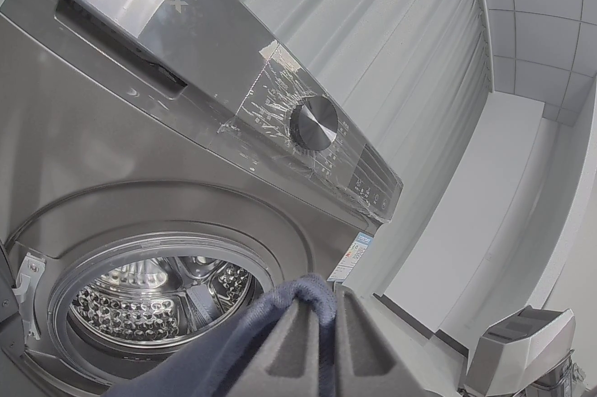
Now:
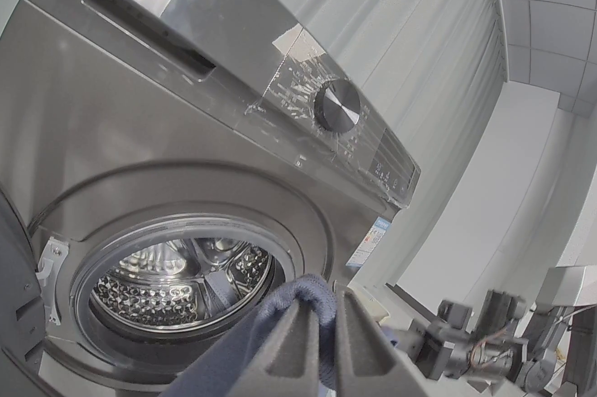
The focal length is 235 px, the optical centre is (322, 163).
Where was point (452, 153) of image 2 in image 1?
[437, 163]
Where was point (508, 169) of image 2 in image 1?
[493, 179]
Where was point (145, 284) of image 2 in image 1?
[126, 297]
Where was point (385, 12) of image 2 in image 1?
[371, 25]
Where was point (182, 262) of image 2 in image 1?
[163, 275]
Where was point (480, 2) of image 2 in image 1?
[466, 15]
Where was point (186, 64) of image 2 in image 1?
[158, 83]
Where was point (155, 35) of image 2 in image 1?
[128, 53]
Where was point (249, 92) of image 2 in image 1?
[221, 111]
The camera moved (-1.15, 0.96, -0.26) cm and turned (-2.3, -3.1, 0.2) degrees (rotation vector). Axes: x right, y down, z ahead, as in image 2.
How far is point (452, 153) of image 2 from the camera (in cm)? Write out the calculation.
Same point in image 1: (437, 163)
Lens distortion: too large to triangulate
Estimated depth ~ 197.8 cm
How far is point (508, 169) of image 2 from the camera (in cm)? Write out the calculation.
Same point in image 1: (493, 179)
Lens distortion: too large to triangulate
Estimated depth ~ 213.7 cm
